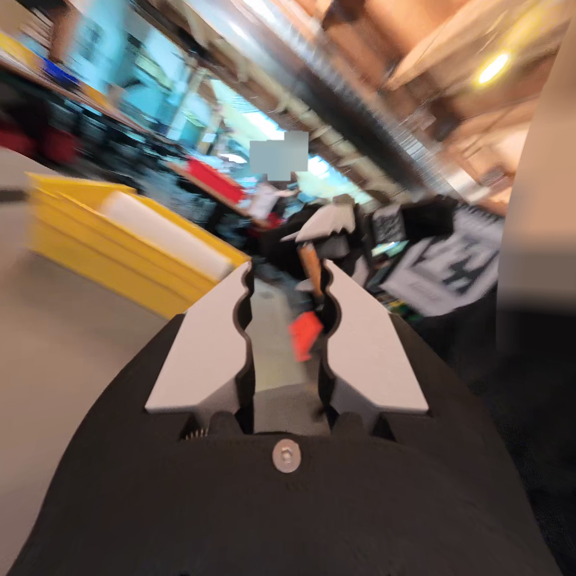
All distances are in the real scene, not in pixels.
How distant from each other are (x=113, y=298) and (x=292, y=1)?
172.41 inches

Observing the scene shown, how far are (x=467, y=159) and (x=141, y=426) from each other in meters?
5.347

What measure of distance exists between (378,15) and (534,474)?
4.532 meters

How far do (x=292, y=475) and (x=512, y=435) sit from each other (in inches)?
13.31

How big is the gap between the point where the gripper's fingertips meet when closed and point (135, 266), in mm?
296

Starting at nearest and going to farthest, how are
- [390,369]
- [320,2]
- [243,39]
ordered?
1. [390,369]
2. [320,2]
3. [243,39]

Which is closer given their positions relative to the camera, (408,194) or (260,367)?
(260,367)

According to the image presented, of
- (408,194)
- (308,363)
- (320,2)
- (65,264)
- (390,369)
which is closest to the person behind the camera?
(390,369)

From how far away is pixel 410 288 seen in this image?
2.178ft

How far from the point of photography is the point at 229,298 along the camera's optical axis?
0.333ft

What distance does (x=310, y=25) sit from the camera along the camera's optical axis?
3.000 m

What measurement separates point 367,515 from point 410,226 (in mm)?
268

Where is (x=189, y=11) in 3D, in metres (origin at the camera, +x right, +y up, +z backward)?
(-2.028, 5.711, -4.987)

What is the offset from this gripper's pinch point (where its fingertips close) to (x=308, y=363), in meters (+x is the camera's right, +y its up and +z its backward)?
(0.056, -0.218, -0.499)

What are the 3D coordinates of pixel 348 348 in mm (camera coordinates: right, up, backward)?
(20, -20, -78)

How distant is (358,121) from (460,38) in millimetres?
1682

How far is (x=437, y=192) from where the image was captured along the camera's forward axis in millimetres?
4174

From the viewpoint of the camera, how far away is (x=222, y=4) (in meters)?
3.095

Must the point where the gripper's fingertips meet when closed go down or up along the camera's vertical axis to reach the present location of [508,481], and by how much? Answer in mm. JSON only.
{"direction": "down", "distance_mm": 54}

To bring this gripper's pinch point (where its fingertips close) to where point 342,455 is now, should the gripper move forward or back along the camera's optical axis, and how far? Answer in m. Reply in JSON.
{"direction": "back", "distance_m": 0.103}

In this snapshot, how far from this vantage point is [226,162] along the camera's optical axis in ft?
11.175

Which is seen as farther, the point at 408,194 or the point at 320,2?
the point at 408,194

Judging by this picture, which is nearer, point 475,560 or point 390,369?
point 475,560

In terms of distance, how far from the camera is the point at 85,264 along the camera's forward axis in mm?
349

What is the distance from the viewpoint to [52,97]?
192.7cm

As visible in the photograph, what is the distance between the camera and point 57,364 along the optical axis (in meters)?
0.235

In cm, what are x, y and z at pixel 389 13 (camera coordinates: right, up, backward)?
(119.5, 323.6, -284.5)
